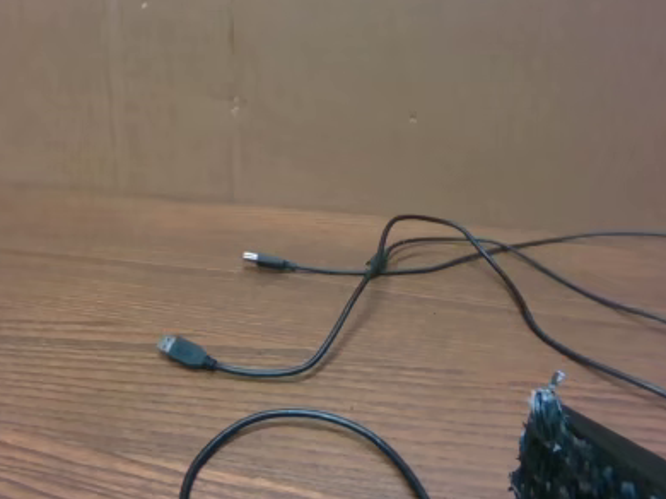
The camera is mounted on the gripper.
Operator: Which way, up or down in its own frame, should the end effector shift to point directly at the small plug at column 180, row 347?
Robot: Move the gripper down.
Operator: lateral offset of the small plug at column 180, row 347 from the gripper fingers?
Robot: 5.6 cm left, approximately.
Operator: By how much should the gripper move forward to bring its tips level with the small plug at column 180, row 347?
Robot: The small plug at column 180, row 347 is 25.1 cm ahead.
